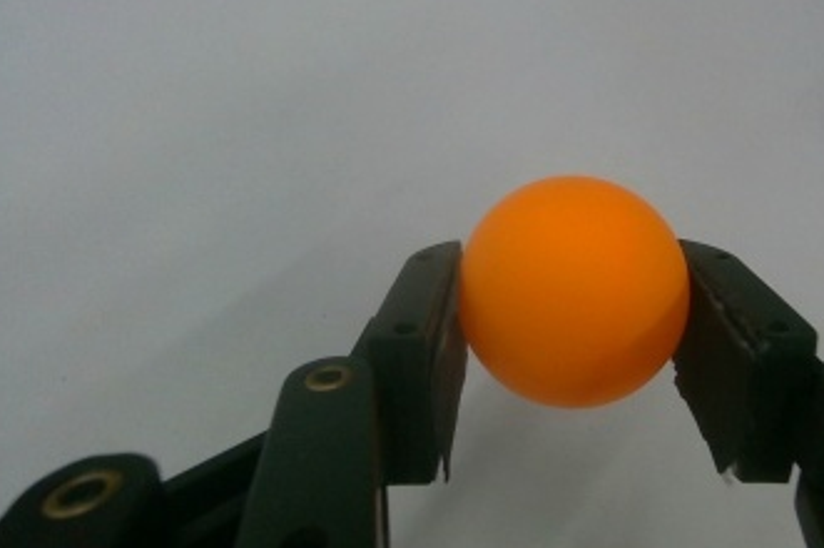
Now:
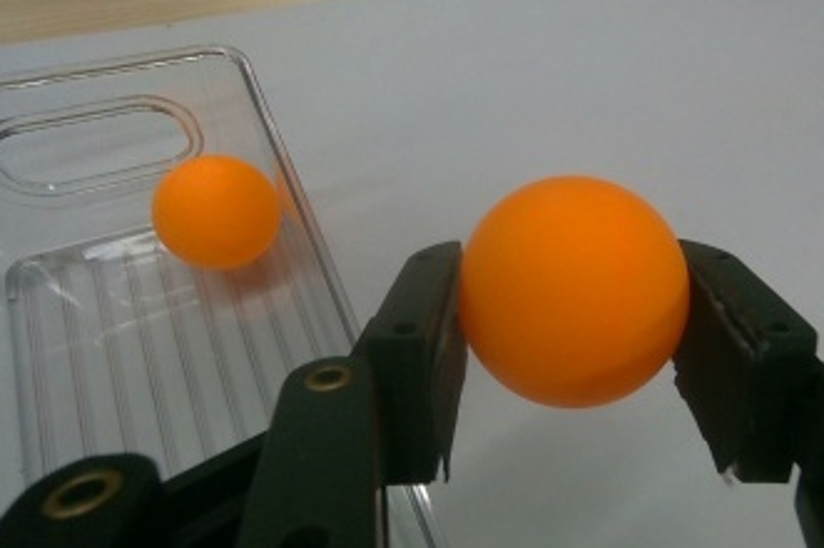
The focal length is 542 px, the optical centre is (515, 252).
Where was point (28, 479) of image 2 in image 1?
out of view
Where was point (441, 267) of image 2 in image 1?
on the gripper
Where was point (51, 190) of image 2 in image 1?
out of view
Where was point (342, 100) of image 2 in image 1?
out of view
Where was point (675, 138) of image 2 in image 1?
[286, 115]
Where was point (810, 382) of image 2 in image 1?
on the gripper
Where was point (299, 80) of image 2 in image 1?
out of view
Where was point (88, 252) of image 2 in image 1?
out of view
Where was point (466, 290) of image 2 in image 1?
on the gripper
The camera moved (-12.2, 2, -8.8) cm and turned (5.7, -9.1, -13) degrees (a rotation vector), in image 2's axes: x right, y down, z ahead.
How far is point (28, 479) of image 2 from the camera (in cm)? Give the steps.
Match in image 1: out of view, so can't triangulate
Estimated depth ≈ 16.1 cm
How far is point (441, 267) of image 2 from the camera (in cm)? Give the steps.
Match in image 1: it moves with the camera, so can't triangulate
Estimated depth ≈ 9.1 cm
